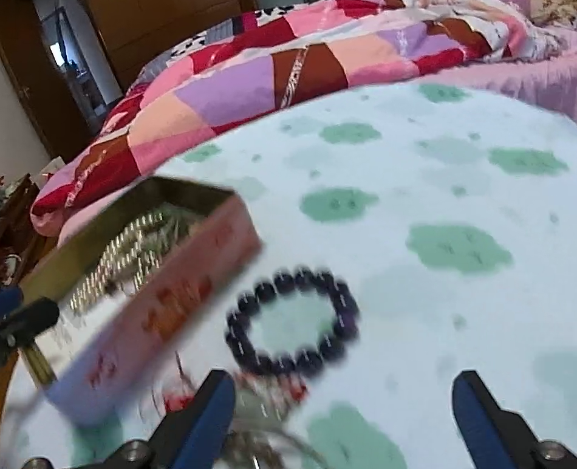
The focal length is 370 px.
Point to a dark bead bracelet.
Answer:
(296, 321)

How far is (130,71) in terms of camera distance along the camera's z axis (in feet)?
9.463

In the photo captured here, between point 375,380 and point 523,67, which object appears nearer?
point 375,380

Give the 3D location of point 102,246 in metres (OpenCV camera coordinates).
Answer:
(-0.186, 0.007, 0.340)

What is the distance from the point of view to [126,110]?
1.277 m

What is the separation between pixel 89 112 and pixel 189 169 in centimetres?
412.9

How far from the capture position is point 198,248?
9.75 inches

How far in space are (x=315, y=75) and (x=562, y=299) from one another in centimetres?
83.2

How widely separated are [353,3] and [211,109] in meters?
0.722

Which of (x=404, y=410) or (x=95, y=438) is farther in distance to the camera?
(x=95, y=438)

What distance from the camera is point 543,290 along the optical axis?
0.576 ft

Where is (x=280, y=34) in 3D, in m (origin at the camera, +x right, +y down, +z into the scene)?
(-0.045, -0.641, 1.069)

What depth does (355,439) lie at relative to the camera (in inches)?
6.06

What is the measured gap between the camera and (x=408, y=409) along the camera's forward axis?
0.156 meters

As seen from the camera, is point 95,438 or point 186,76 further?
point 186,76

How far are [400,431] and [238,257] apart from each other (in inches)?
6.83

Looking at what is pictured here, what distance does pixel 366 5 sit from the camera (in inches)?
45.19

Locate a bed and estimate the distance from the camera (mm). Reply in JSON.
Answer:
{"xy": [563, 72], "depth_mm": 818}

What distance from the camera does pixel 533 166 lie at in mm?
256
